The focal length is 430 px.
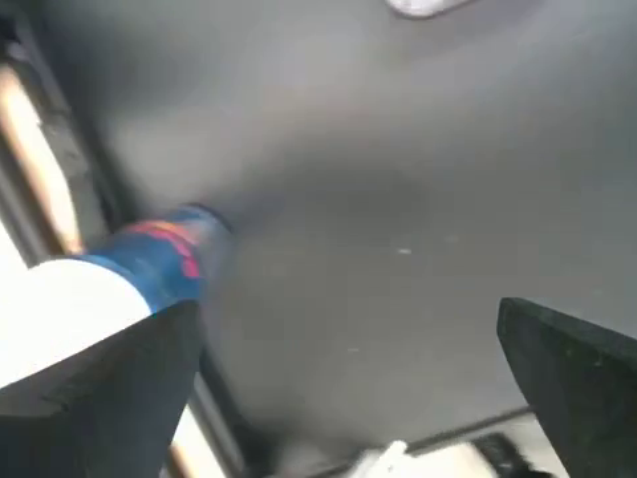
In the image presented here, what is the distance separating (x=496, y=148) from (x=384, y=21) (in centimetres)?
10.2

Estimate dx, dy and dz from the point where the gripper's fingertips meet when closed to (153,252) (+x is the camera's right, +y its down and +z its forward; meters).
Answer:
(-0.077, -0.014, 0.068)

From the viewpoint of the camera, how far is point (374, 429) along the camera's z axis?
12.40 inches

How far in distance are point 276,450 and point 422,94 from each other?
0.271 meters

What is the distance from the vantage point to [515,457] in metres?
0.320

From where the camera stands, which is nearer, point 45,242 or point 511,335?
point 511,335

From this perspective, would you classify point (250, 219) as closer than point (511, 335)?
No

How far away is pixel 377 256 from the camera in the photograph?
0.285 metres

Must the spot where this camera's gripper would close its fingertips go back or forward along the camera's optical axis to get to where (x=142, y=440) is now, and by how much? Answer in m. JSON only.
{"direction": "back", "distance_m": 0.032}

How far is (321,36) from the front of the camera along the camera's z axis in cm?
25.5

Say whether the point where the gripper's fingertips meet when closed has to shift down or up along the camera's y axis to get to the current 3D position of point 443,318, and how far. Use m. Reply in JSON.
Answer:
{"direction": "down", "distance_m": 0.034}

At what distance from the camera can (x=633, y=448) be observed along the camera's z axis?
0.223 ft

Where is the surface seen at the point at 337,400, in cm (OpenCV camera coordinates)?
(1.4, 11.7, 31.0)

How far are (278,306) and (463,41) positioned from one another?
20.1 centimetres

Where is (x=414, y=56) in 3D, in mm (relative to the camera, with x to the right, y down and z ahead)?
(57, -108, 256)

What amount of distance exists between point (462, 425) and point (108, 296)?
26.9 centimetres

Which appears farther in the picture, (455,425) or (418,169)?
(455,425)

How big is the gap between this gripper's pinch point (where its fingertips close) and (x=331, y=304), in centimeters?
18.5

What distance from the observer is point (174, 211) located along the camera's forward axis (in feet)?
0.885

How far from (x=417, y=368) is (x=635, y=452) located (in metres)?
0.243

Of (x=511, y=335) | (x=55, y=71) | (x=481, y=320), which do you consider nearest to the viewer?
(x=511, y=335)

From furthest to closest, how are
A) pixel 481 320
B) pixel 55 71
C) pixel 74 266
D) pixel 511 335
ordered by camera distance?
pixel 481 320, pixel 55 71, pixel 74 266, pixel 511 335

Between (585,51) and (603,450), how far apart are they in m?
0.255

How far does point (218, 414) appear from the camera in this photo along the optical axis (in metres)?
0.305

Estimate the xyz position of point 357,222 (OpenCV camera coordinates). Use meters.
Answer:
(0.025, -0.011, 0.280)

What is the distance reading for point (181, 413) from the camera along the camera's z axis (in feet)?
0.306

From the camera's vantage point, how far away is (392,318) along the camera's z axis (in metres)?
0.295
